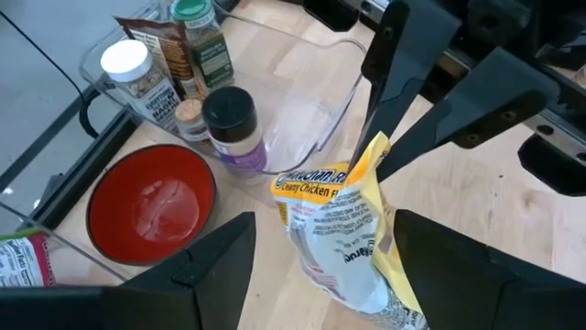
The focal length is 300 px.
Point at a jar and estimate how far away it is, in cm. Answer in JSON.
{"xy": [143, 83], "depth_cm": 29.4}
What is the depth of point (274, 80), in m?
0.411
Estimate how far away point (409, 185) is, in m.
0.331
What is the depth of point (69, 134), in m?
1.410
